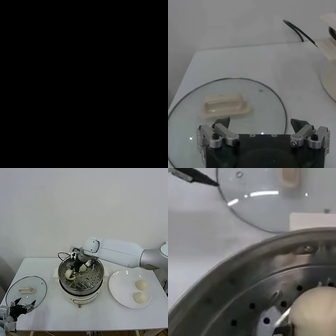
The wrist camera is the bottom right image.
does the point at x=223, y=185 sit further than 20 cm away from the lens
Yes.
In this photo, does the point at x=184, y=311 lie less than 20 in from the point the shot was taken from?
Yes.
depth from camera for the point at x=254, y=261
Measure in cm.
Close to 23.1 cm.
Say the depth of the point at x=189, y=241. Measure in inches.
Depth: 19.3 in.
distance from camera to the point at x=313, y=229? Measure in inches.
Roughly 8.8 in.
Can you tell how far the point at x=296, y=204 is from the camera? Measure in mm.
About 474 mm.
